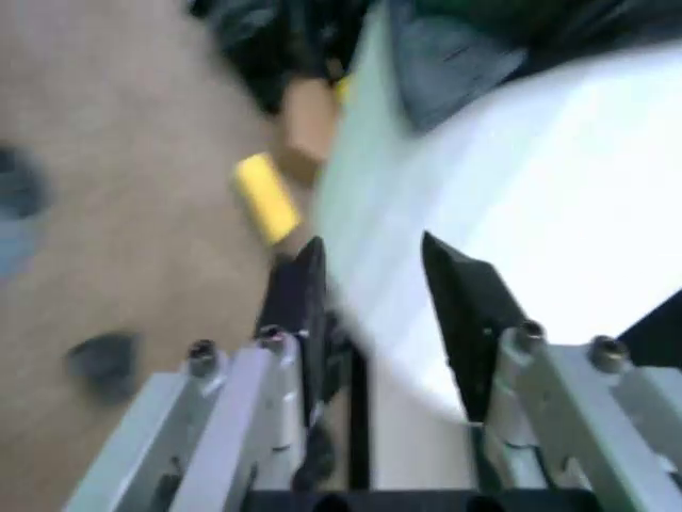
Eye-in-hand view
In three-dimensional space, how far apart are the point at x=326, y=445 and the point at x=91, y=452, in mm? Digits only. 269
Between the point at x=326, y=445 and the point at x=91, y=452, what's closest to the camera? point at x=91, y=452
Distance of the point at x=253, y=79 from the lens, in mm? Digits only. 637
